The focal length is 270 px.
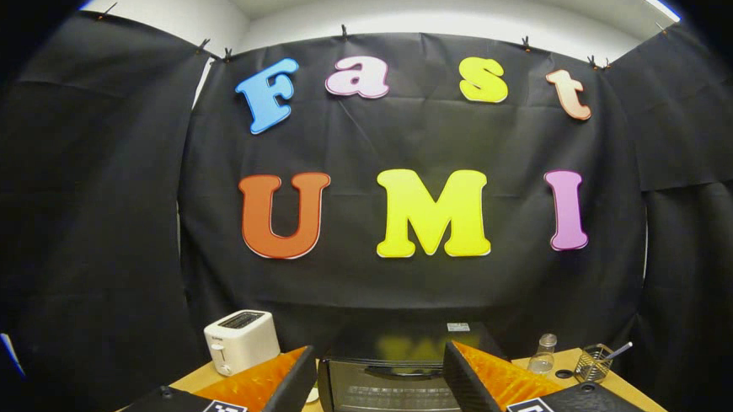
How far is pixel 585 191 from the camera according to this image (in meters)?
0.66

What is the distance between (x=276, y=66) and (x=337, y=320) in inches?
41.77

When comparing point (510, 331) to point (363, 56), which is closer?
point (510, 331)

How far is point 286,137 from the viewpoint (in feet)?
2.80

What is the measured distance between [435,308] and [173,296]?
2.748 feet

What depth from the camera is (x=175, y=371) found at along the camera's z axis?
0.57 m

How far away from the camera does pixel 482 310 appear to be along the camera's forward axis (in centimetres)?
66.0

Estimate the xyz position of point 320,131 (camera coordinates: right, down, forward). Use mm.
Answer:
(-152, -283, 851)

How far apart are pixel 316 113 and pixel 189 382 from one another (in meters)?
0.98

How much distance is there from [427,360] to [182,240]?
33.89 inches

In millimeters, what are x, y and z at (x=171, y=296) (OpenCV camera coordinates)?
(-650, 311, 665)

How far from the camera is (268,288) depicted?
2.472 ft

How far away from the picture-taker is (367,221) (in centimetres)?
76.8

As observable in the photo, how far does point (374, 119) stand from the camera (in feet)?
2.76

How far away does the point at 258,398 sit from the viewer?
2.89 inches

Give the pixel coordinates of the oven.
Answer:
(393, 383)

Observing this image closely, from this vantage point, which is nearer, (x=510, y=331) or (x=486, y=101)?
(x=510, y=331)

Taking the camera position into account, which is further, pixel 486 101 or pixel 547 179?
pixel 486 101
